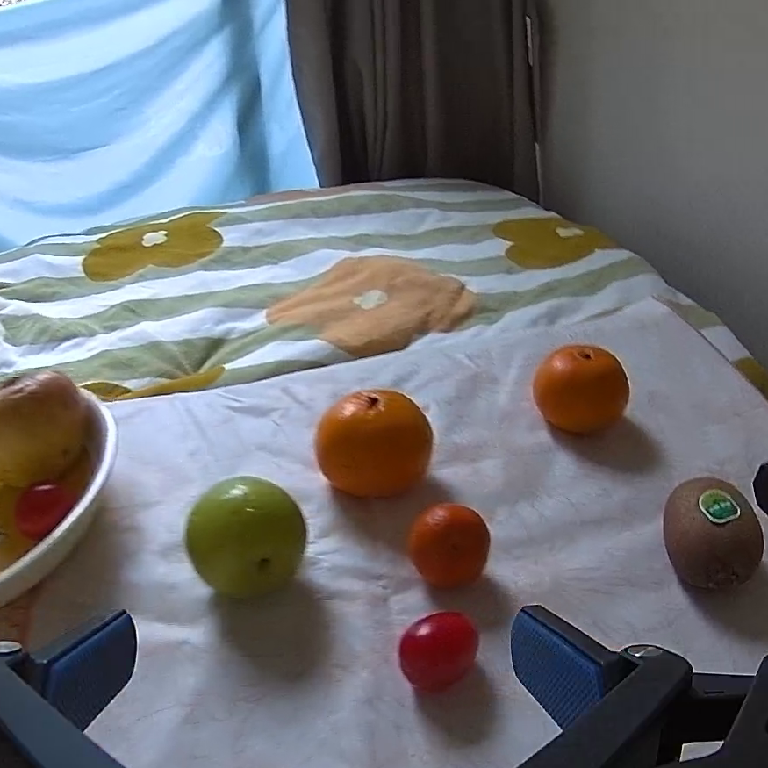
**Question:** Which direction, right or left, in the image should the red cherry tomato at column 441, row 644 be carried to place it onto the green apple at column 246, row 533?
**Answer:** left

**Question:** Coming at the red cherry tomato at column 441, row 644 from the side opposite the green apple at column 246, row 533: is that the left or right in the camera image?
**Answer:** right

